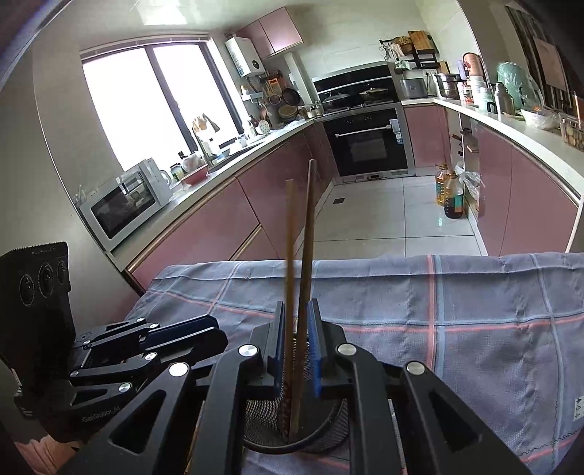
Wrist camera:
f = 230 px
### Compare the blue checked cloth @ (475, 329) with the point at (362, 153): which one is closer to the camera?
The blue checked cloth @ (475, 329)

